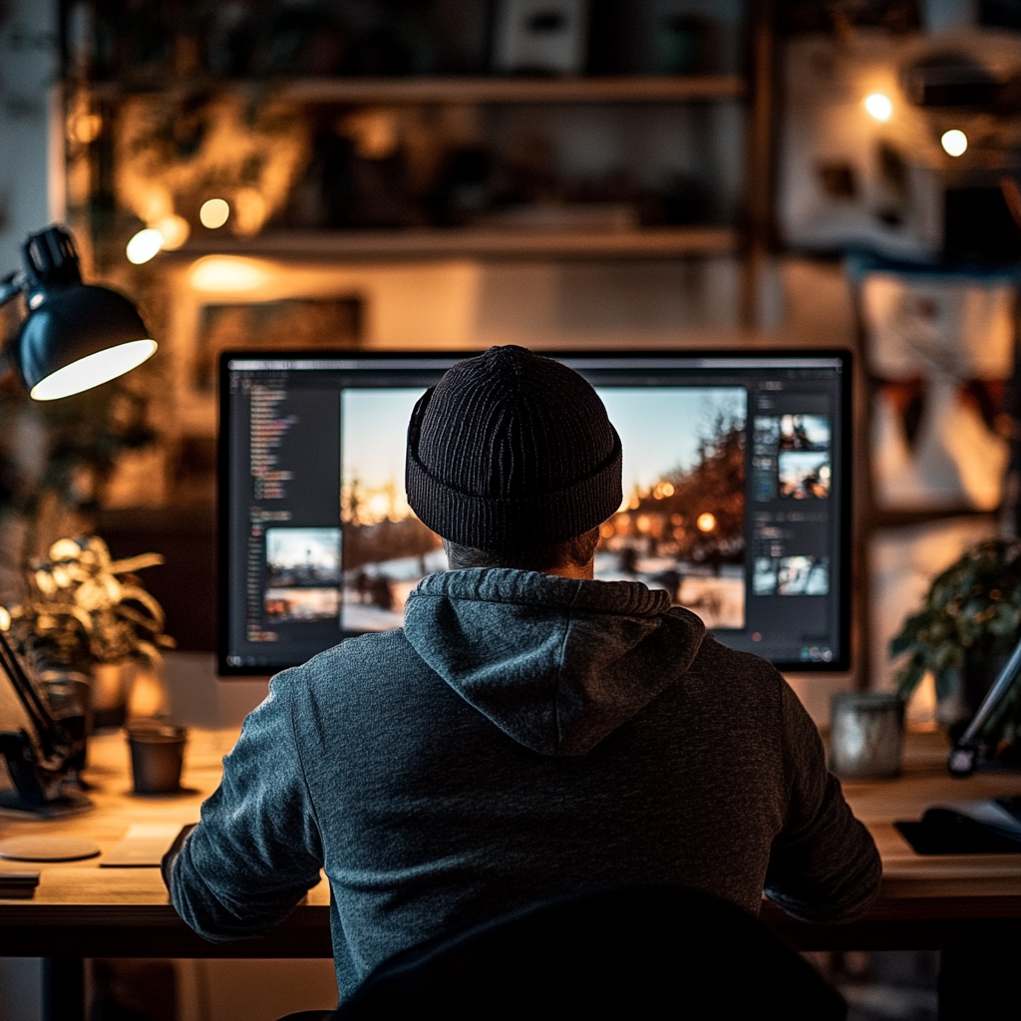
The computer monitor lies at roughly 2.2 m from the camera.
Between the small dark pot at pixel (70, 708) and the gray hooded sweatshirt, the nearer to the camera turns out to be the gray hooded sweatshirt.
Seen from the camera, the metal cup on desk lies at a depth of 2.2 m.
